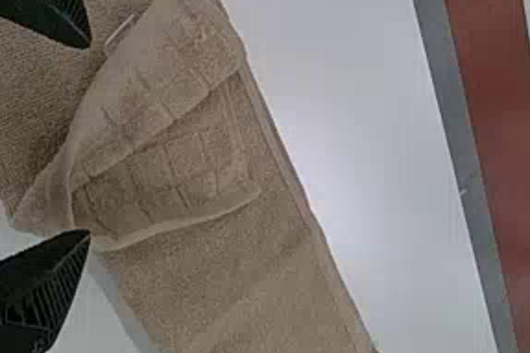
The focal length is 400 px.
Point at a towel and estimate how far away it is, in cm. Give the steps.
Location: (133, 148)
Opposite edges: (14, 226), (268, 116)
Size in the image = sqrt((268 - 14)^2 + (226 - 116)^2) = 277 px
True size: about 19.1 cm
Depth = focal length * true size / size in the image = 400 * 19.1 / 277 = 27.6 cm
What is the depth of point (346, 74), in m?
0.380
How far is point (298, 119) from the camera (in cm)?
34.9
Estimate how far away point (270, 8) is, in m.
0.329
